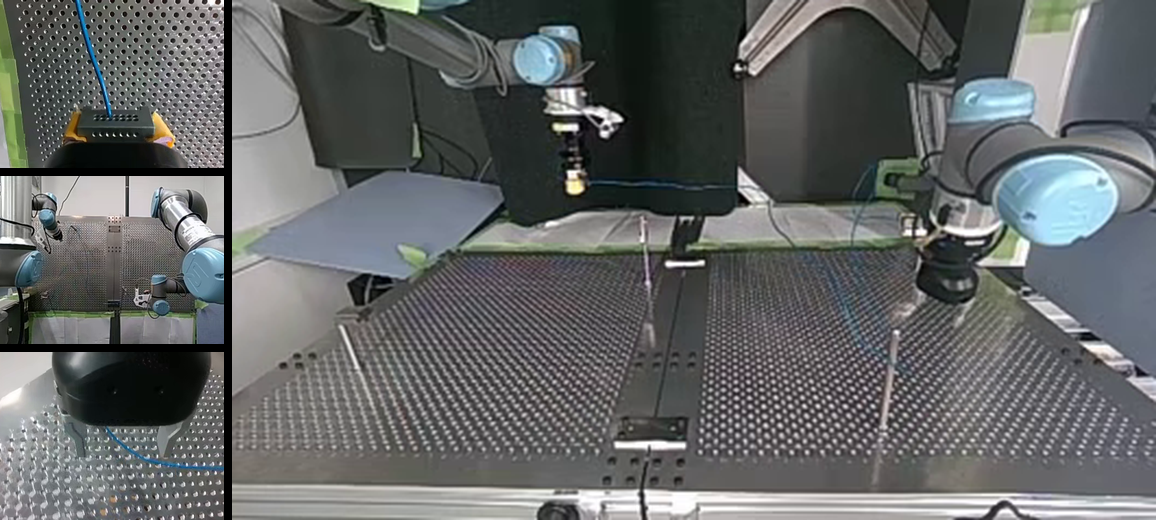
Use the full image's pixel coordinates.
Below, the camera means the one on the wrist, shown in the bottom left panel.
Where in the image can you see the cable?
(140, 458)

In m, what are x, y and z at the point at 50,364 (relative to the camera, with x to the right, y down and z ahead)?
(-0.107, -0.122, 0.369)

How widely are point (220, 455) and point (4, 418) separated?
0.325 meters

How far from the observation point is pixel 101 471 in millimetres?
284

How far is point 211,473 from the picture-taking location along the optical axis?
0.314 metres

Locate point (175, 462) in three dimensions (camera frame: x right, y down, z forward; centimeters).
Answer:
(9.2, 3.9, 31.2)

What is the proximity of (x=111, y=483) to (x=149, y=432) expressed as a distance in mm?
105

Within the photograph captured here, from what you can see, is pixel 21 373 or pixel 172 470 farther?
pixel 21 373

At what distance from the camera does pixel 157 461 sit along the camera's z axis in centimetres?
30.4

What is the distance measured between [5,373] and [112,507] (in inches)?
10.53

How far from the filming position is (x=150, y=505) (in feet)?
0.895

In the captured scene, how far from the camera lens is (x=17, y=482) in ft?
0.841

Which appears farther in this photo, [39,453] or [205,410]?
[205,410]

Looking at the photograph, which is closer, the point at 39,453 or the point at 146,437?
the point at 39,453

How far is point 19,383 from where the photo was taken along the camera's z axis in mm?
335

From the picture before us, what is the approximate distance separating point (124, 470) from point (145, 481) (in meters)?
0.032

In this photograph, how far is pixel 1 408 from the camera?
0.304 m

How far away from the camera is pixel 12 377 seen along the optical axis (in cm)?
33.9
